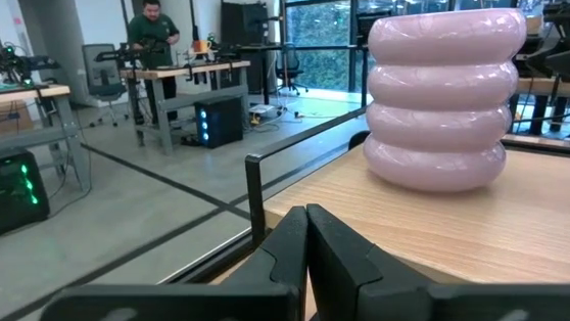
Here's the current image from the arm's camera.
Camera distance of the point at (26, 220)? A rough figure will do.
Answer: About 2.3 metres.
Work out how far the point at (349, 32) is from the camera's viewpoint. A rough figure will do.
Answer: About 4.5 metres.
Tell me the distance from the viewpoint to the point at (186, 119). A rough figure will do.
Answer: About 3.6 metres.
